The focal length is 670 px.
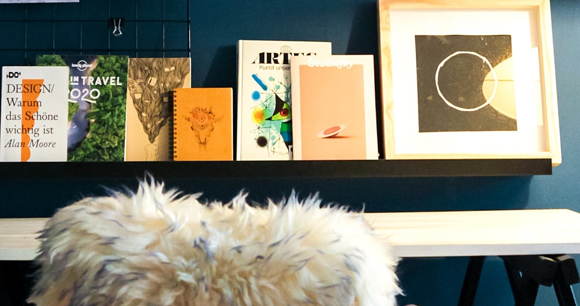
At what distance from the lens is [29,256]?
134cm

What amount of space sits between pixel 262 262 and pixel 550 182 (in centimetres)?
149

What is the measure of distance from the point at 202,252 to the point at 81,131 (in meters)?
1.15

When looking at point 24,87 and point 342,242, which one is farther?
point 24,87

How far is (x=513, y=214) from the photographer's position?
6.14ft

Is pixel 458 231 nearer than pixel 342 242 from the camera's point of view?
No

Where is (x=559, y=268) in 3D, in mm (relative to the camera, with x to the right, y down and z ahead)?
(544, 231, 1440)

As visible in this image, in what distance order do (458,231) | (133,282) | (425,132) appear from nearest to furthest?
(133,282) → (458,231) → (425,132)

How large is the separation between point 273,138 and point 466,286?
62 centimetres

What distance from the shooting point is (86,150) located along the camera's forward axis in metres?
1.75

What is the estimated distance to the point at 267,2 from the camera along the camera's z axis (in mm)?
1919

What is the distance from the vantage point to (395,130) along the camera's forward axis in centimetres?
190

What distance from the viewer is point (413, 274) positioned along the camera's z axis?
1.96 meters

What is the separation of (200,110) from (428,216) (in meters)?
0.67

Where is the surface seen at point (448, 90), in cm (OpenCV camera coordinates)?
(44, -18, 193)

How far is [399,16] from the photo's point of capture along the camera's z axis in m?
1.92

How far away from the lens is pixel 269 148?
1.82m

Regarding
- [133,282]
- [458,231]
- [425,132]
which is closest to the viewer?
[133,282]

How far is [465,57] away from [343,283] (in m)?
1.31

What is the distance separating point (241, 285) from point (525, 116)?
4.70 feet

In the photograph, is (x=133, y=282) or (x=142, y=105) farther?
(x=142, y=105)

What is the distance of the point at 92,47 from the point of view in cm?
187

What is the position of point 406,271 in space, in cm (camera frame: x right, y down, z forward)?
(32, 33, 196)
